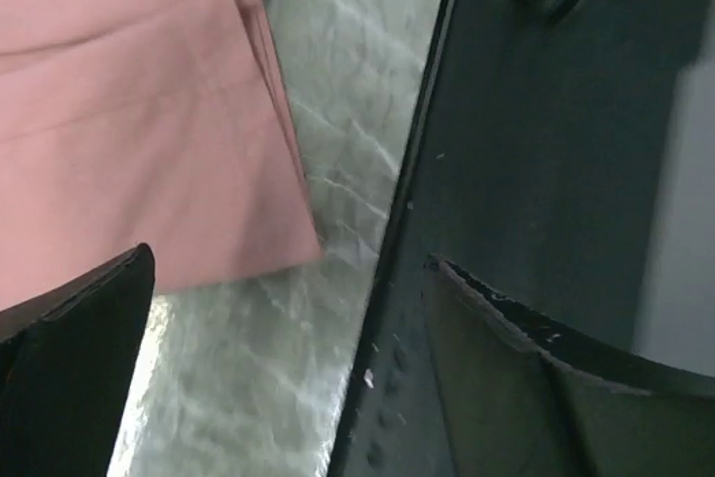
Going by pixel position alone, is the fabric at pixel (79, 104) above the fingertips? Yes.
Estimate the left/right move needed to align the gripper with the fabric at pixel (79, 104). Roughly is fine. Left: 99 millimetres.
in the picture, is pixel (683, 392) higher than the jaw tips No.
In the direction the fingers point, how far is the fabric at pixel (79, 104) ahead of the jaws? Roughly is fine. Approximately 106 millimetres.
